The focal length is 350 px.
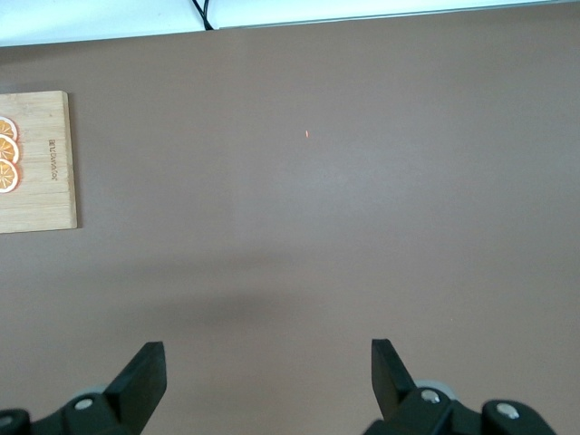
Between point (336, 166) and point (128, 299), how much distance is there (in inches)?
17.02

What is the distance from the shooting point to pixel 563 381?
24.01 inches

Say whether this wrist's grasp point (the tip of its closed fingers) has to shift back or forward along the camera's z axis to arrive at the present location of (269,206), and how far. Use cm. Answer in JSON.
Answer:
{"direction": "forward", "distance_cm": 44.3}

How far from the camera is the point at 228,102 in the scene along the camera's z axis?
604mm

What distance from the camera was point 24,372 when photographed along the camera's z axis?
617 mm

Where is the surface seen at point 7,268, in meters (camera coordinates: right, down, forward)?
(-0.502, 0.088, 0.613)

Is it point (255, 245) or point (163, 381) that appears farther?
point (255, 245)

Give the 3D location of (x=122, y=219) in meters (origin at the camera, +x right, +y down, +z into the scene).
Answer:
(-0.296, 0.001, 0.610)

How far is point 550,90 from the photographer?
59.8cm

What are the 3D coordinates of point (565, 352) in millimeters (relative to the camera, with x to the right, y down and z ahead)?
(478, 235, 609)

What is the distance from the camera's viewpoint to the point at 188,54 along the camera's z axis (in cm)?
60.2

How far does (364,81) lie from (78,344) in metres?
0.682

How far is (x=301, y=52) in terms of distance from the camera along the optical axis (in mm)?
600

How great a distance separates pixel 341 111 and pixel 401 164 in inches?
5.48

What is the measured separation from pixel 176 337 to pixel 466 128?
24.51 inches

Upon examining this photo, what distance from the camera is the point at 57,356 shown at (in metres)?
0.616

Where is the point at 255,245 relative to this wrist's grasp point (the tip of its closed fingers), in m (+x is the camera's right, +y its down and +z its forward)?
(-0.054, -0.014, 0.445)

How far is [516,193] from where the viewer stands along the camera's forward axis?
60.3cm

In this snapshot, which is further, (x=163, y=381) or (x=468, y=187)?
(x=468, y=187)

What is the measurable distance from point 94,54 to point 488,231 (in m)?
0.751

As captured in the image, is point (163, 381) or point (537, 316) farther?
point (537, 316)

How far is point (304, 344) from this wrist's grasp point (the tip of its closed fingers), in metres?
0.477

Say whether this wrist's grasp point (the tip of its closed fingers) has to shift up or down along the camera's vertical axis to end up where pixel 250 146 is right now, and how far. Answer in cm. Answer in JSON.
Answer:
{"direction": "up", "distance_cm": 18.5}

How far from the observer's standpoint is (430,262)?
607 mm

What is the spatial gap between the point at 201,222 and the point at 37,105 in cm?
34.2
